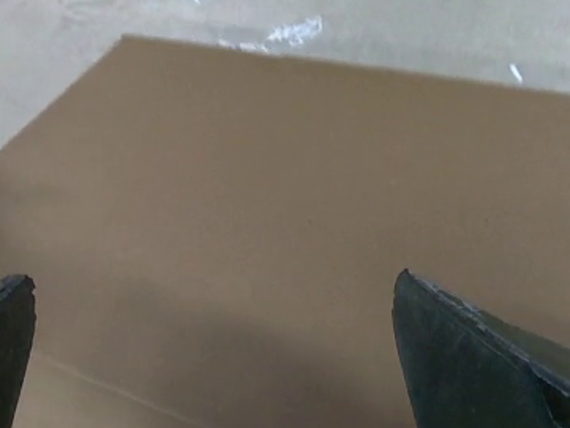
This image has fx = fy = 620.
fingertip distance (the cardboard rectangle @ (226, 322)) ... 0.04m
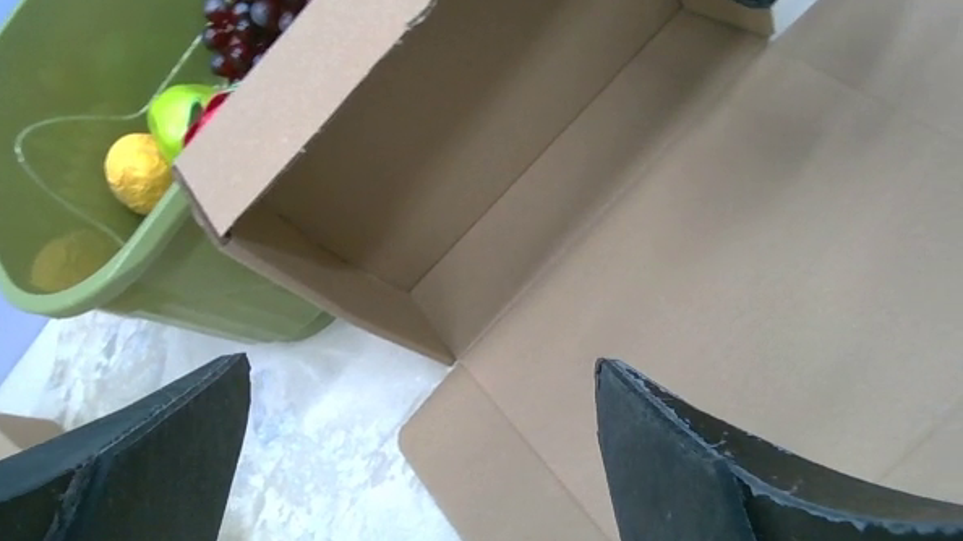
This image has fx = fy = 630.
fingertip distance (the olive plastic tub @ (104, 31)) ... 0.44m
